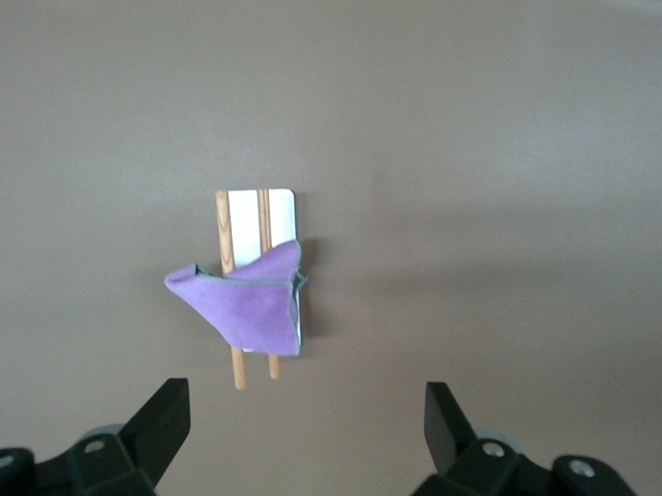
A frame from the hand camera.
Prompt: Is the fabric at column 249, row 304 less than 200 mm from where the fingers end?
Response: No

